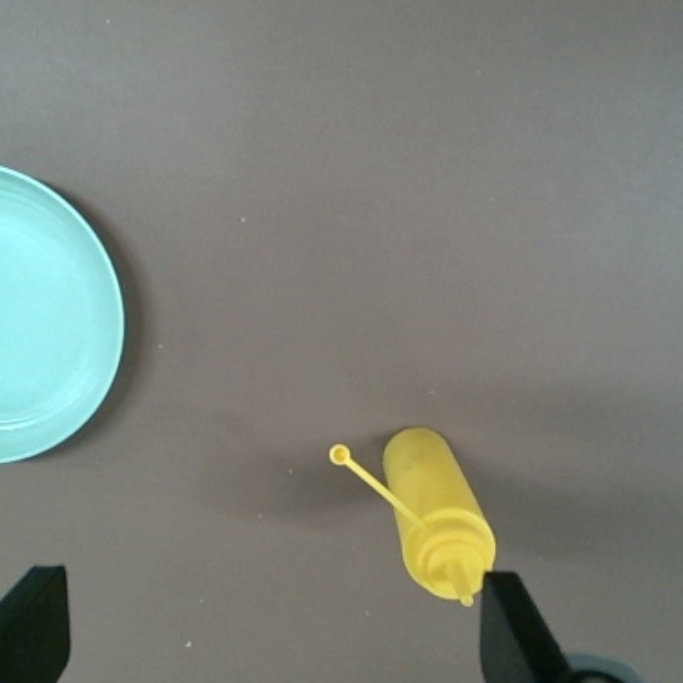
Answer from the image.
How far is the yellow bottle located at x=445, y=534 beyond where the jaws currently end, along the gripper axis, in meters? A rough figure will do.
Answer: 0.17 m
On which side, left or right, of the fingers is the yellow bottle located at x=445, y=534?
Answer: right
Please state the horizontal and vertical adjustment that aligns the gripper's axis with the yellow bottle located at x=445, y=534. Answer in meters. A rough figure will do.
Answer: 0.07 m right, 0.06 m down
